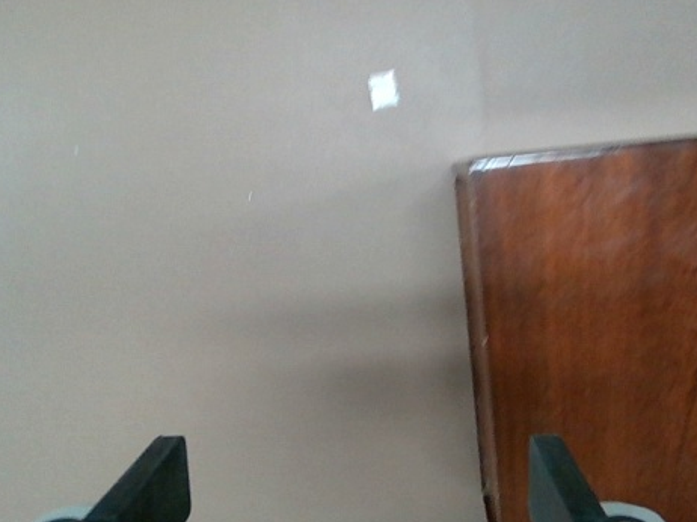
[request] Distance of the spot at column 543, row 218 from the lens?
(A) 34.9 cm (B) 17.0 cm
[reply] (A) 34.9 cm
[request] Depth estimate for the spot at column 313, row 243, please.
(A) 436.9 cm (B) 58.0 cm (C) 113.7 cm (D) 222.9 cm
[reply] (B) 58.0 cm
[request] What's the depth of the spot at column 341, row 408 in this frame?
(A) 60.2 cm (B) 92.6 cm
[reply] (A) 60.2 cm
[request] So how far away from us is the spot at column 397, row 254 in this picture?
(A) 316.8 cm (B) 179.0 cm (C) 101.2 cm (D) 57.2 cm
[reply] (D) 57.2 cm
[request] How far apart are the spot at column 397, row 254 and the spot at column 225, row 138 in real space, point to point?
(A) 12.3 cm (B) 20.3 cm (C) 33.4 cm (D) 7.4 cm
[reply] (B) 20.3 cm
[request] Let me check the distance from the spot at column 313, row 243 to the spot at column 543, row 218.
(A) 39.5 cm (B) 27.7 cm (C) 19.5 cm
[reply] (B) 27.7 cm
[request] Find the depth of the spot at column 534, row 119.
(A) 14.7 cm (B) 7.7 cm (C) 28.1 cm (D) 53.8 cm
[reply] (D) 53.8 cm
